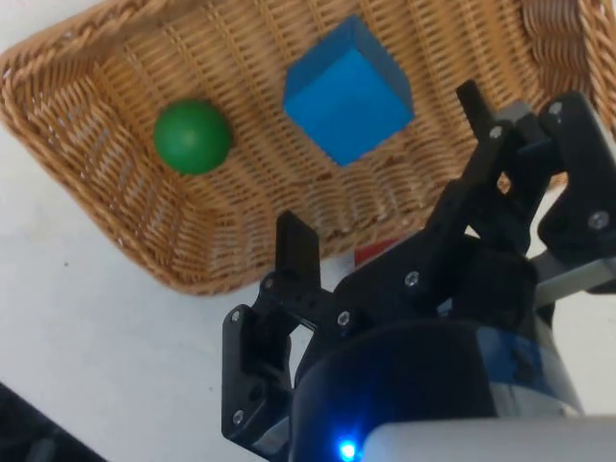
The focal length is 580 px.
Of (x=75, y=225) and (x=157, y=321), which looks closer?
(x=75, y=225)

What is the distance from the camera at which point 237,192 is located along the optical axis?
1.294ft

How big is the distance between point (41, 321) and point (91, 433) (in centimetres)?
17.2

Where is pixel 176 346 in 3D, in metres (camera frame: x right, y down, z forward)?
(-0.118, 0.093, 0.520)

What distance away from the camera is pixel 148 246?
0.37m

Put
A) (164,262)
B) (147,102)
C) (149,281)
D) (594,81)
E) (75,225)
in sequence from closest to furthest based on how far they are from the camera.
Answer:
(594,81) < (147,102) < (164,262) < (75,225) < (149,281)

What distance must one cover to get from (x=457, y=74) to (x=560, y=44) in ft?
0.19

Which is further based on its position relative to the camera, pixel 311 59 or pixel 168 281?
pixel 168 281

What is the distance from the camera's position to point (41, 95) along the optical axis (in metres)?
0.32

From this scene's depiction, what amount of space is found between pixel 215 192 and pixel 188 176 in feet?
0.07

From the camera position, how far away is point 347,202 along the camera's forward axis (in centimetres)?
36.9

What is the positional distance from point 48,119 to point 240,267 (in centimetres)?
14.3

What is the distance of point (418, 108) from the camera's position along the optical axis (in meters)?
0.35

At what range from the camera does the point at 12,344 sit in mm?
523

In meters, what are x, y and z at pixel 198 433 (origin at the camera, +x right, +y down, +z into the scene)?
(-0.115, 0.199, 0.608)

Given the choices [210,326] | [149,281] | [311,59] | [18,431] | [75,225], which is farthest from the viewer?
[18,431]

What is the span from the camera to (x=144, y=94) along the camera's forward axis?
35.2cm

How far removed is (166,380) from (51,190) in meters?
0.22

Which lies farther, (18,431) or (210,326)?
(18,431)

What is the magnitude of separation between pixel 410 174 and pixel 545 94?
88 millimetres

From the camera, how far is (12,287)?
0.48 metres

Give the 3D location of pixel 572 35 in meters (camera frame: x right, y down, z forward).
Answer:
(0.127, -0.100, 0.286)

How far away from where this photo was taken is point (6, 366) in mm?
545
